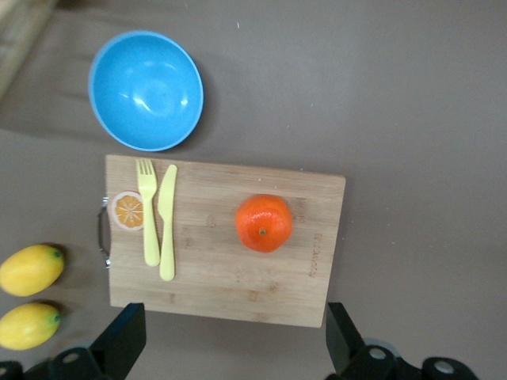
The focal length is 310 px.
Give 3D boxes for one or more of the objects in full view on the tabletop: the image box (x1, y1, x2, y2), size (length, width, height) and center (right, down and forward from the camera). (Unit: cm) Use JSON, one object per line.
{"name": "blue bowl", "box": [88, 31, 204, 151], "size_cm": [13.1, 12.8, 5.5], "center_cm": [-12.6, -11.9, 38.5]}

